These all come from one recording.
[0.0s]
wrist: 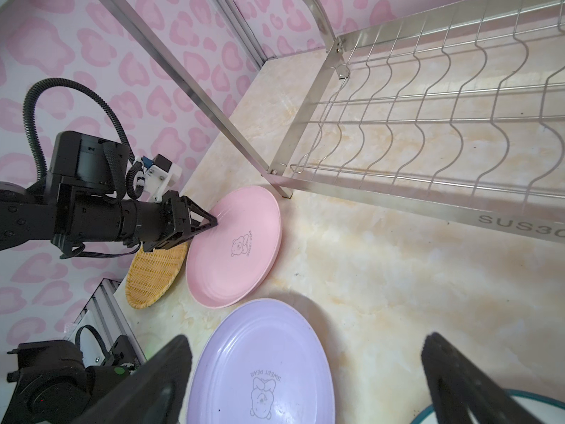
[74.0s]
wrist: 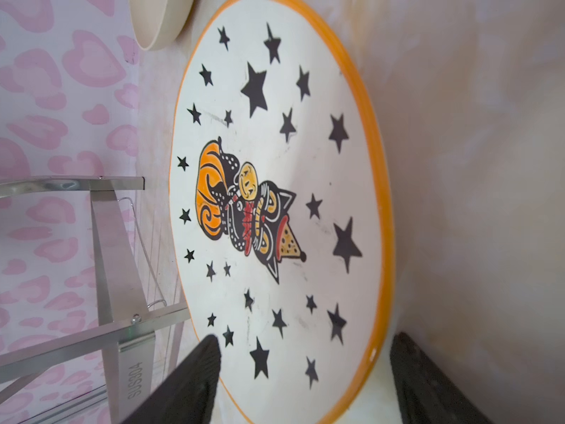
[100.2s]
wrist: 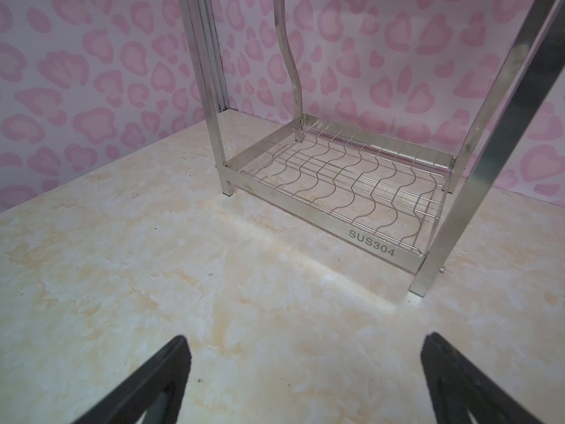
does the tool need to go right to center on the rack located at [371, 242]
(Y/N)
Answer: Y
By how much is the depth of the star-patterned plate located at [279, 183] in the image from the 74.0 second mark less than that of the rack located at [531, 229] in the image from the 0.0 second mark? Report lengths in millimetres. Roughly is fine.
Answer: 61 mm
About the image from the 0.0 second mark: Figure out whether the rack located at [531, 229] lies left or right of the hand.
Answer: Right
